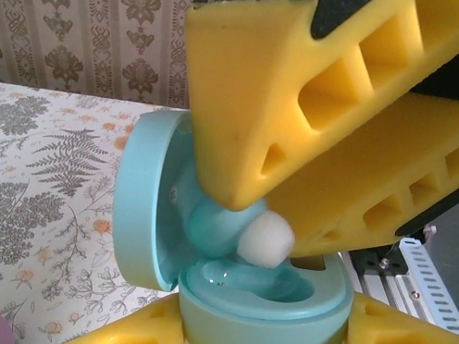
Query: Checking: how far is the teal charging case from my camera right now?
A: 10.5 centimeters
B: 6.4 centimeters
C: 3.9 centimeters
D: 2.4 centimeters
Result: B: 6.4 centimeters
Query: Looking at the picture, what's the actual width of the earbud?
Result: 1.1 centimeters
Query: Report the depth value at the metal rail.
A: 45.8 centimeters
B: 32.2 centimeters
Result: A: 45.8 centimeters
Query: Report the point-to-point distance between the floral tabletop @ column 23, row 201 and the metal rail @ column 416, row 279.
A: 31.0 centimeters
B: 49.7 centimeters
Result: B: 49.7 centimeters
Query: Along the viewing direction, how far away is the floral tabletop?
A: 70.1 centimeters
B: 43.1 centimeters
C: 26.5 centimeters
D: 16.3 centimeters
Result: B: 43.1 centimeters
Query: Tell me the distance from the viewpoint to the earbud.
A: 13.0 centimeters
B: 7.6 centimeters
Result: B: 7.6 centimeters
